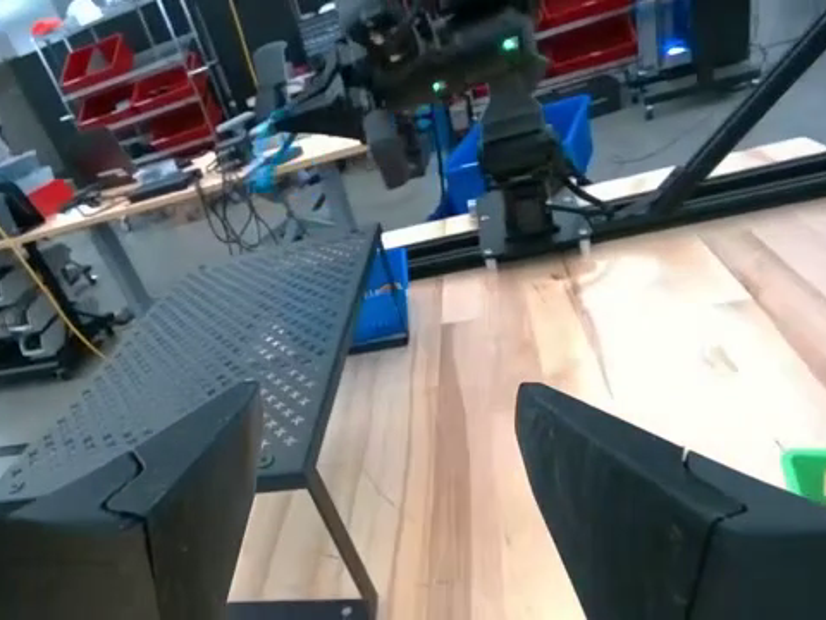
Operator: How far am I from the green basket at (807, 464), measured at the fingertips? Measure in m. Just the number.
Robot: 0.289
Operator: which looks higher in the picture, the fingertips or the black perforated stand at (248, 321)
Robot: the black perforated stand at (248, 321)
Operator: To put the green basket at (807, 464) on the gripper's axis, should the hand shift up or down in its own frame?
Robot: down
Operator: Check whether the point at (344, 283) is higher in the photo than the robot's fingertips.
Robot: yes
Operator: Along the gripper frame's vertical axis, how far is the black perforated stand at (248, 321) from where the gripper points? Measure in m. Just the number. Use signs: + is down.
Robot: 0.098
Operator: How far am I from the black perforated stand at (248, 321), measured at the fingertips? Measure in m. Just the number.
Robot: 0.336
